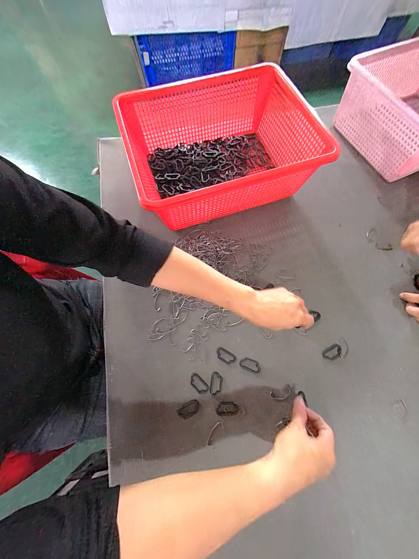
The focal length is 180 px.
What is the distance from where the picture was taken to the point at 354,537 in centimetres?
26.5

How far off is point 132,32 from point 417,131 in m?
2.214

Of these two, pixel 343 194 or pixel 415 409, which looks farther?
pixel 343 194

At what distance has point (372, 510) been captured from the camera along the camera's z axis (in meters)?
0.273

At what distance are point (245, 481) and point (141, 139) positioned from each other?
0.656 m

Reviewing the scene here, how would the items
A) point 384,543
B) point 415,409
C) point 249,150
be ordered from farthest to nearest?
1. point 249,150
2. point 415,409
3. point 384,543

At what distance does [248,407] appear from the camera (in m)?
0.315

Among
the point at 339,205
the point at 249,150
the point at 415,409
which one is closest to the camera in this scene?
the point at 415,409

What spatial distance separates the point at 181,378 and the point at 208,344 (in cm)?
7.4

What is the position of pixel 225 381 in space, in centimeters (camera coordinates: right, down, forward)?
(2.9, 18.5, 32.8)

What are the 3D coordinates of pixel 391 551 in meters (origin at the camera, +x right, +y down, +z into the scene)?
(0.259, 0.386, 0.258)

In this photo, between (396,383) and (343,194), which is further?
(343,194)

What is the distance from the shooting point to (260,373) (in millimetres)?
332

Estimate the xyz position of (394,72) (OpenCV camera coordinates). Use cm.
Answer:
(53.1, -59.1, 52.4)

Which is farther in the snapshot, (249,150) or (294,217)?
(249,150)

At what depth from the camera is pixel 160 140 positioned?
461 millimetres

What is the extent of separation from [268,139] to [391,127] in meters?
0.274

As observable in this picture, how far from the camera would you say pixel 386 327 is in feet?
1.157

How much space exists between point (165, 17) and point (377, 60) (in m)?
1.514

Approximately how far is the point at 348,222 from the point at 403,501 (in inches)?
19.64

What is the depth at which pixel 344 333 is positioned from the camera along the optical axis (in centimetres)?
35.3

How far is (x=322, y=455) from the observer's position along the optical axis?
233 millimetres

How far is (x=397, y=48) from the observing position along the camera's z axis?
0.471 meters
